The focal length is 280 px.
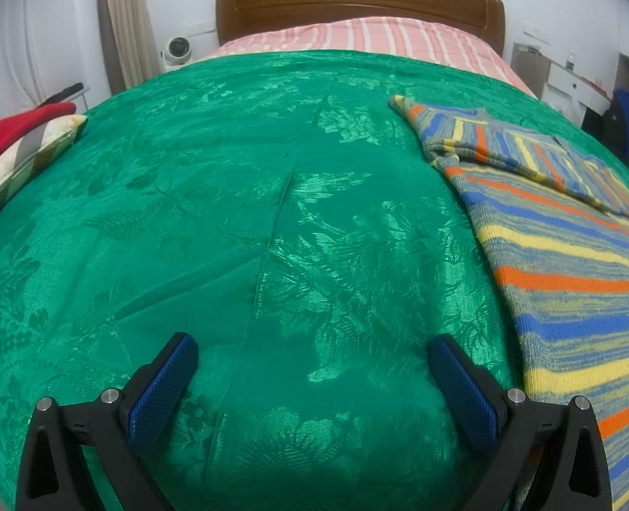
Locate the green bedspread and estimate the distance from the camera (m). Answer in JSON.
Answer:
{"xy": [235, 240], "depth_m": 0.129}

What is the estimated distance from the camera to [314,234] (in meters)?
0.132

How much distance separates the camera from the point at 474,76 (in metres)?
0.662

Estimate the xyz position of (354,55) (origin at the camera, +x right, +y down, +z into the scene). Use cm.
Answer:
(12.4, -62.3, 68.6)

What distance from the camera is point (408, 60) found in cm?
69.6

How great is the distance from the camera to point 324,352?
3.61 inches

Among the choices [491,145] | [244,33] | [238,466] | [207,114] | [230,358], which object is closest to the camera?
[238,466]

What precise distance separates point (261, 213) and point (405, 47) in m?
1.333

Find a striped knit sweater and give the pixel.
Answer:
(583, 284)

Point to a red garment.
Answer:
(7, 135)

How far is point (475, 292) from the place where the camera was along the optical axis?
10.7cm

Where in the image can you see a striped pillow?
(12, 173)

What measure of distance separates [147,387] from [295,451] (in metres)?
0.048

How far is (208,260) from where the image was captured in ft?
0.396

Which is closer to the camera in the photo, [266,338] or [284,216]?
[266,338]

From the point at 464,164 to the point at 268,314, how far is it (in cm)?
18.1

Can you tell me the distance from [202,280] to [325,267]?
0.177 feet

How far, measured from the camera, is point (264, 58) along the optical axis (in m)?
0.682

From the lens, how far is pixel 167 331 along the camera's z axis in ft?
0.315

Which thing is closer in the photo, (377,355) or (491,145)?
(377,355)

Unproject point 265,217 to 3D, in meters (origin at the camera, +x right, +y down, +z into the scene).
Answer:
(-0.025, -0.020, 0.141)
